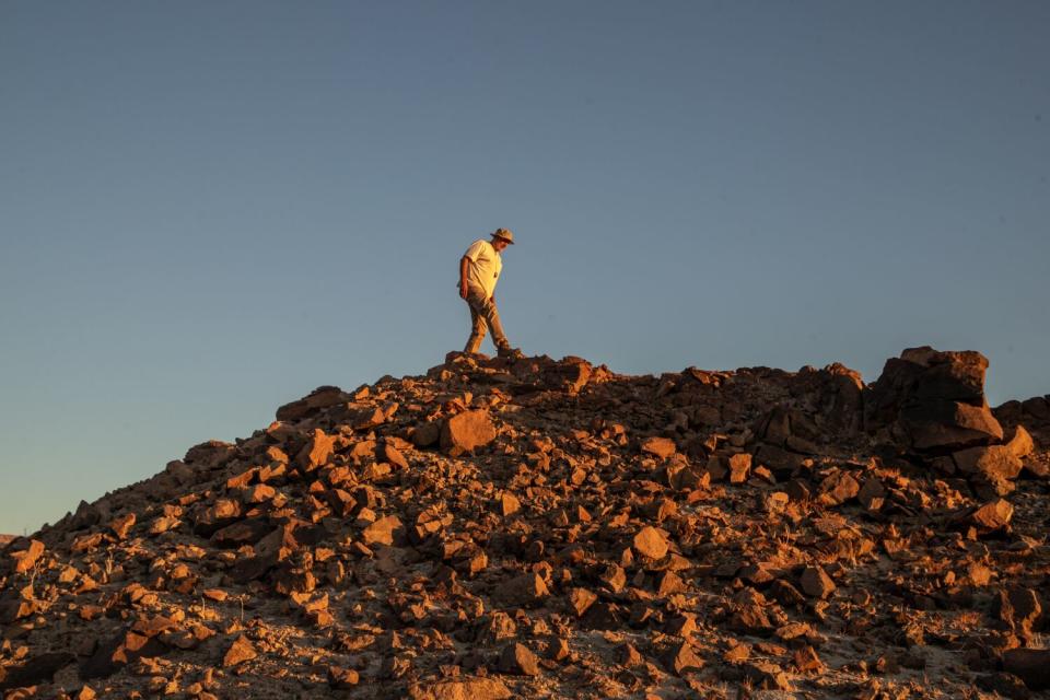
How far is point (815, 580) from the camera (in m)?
8.562
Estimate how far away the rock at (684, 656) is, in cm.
740.2
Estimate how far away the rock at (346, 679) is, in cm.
719.5
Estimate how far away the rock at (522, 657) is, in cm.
725.8
